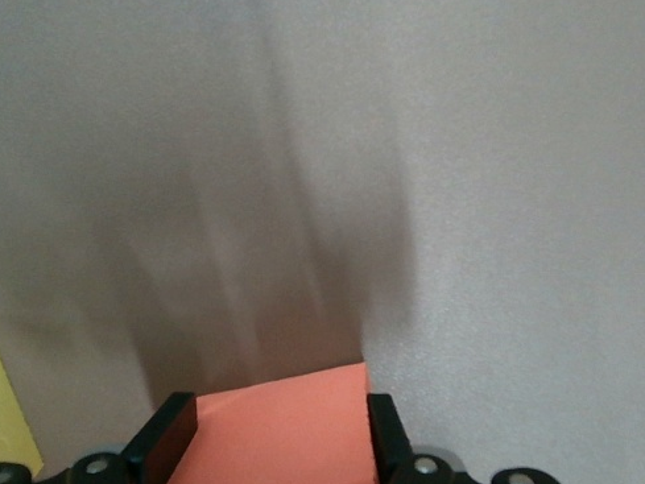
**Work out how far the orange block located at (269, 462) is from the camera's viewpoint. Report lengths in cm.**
13.4

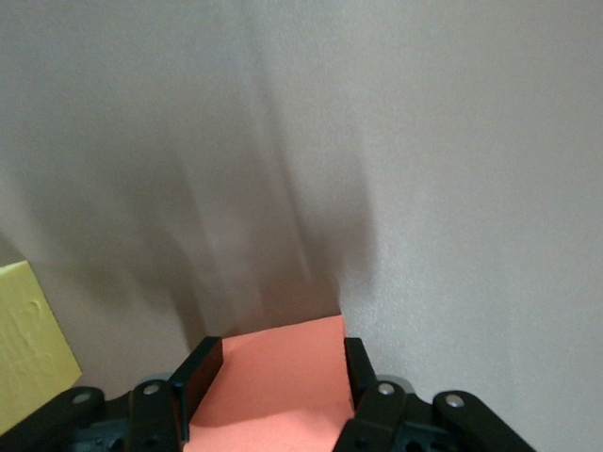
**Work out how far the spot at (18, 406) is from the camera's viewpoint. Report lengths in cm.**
13.8

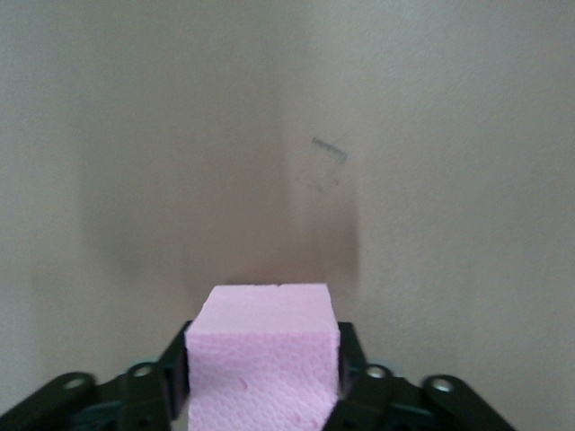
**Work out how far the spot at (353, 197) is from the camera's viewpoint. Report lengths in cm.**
18.0

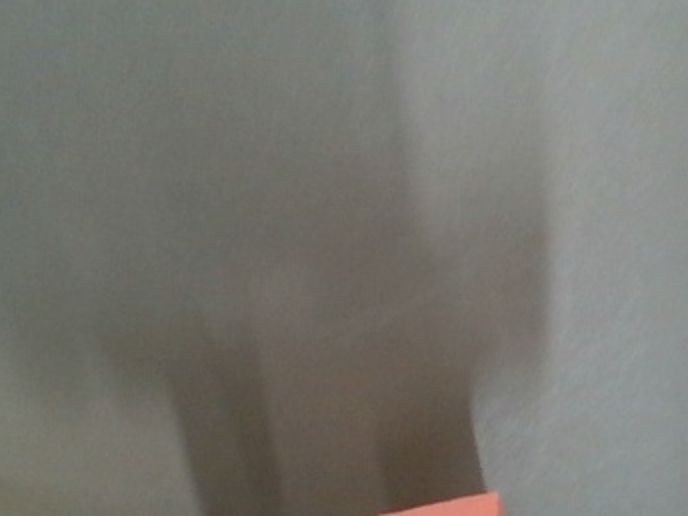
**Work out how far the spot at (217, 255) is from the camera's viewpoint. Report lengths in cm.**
18.6

